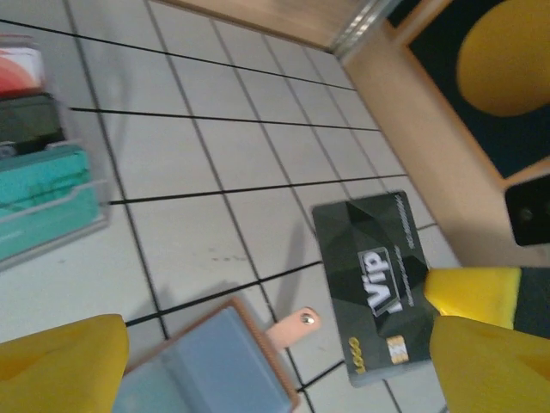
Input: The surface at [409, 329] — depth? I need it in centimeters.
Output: ~16.1 centimeters
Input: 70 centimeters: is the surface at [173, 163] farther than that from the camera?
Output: Nope
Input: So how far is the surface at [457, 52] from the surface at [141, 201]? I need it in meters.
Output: ~0.587 meters
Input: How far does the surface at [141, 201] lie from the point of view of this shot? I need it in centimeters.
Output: ~29.9 centimeters
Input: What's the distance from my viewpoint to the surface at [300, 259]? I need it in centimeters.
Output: ~37.0 centimeters
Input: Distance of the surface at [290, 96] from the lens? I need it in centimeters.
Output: ~52.4 centimeters
